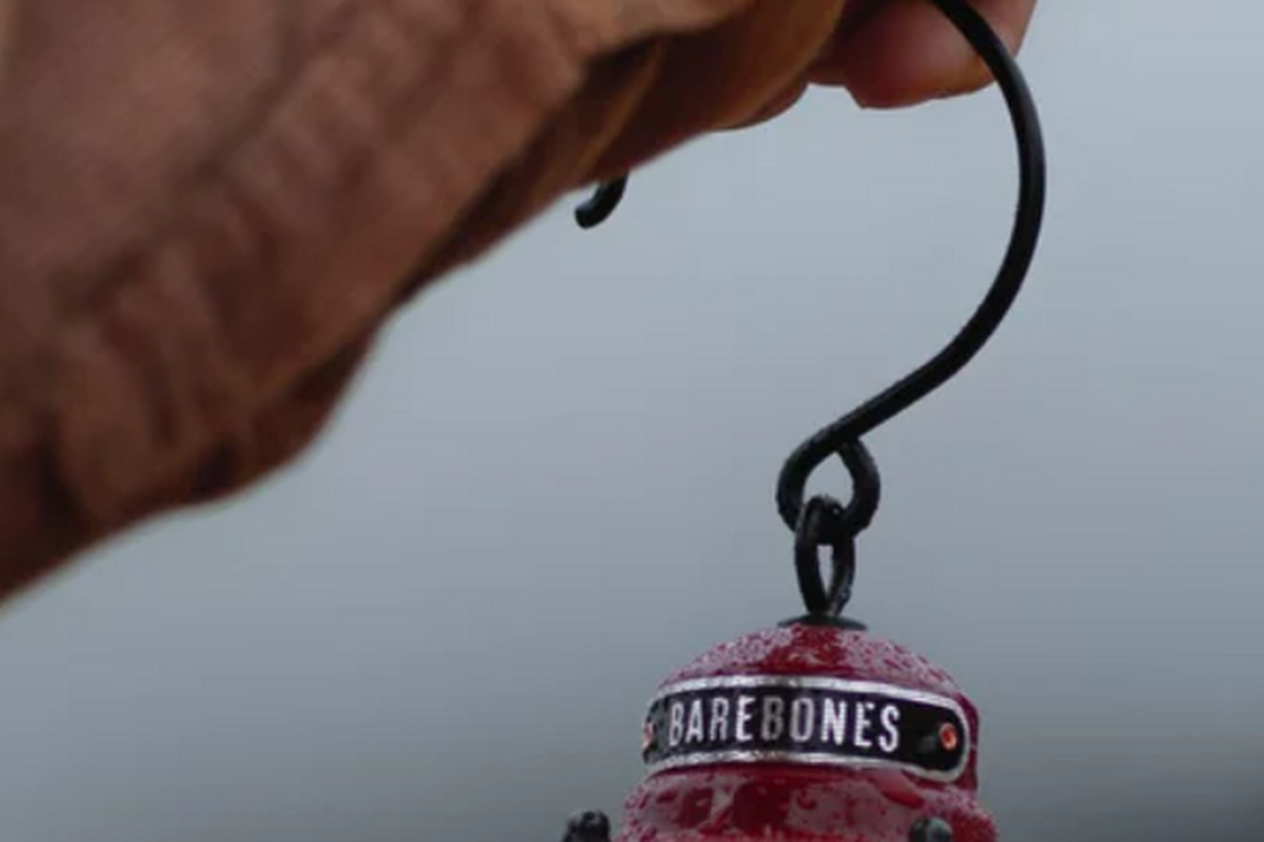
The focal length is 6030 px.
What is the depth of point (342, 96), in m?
0.438
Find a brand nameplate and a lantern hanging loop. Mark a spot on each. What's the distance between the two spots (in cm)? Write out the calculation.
Brand nameplate: pixel (807, 724), depth ≈ 66.9 cm
Lantern hanging loop: pixel (912, 387), depth ≈ 66.4 cm
Difference in the image plane ≈ 3.9 cm
Depth difference = 66.9 − 66.4 = 0.5 cm
Distance = √(difference in the image plane² + depth difference²) = √(3.9² + 0.5²) = 3.9 cm
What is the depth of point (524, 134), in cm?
44.6
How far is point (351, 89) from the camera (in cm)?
43.8
